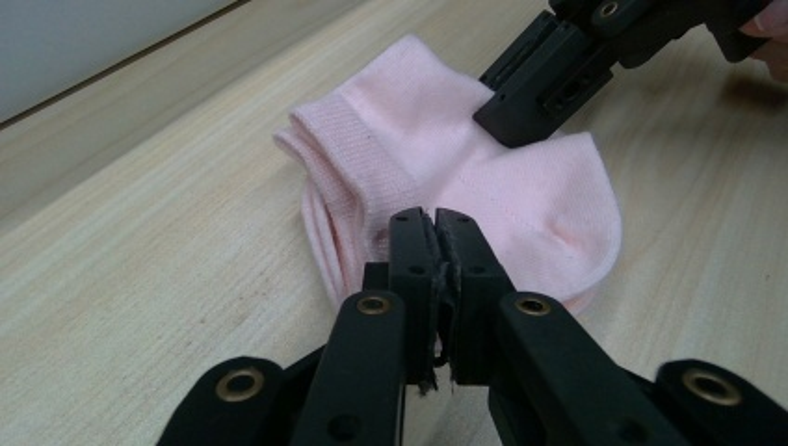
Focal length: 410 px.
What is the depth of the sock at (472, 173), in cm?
11.2
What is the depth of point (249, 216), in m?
0.131
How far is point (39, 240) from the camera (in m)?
0.121
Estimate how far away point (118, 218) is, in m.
0.127
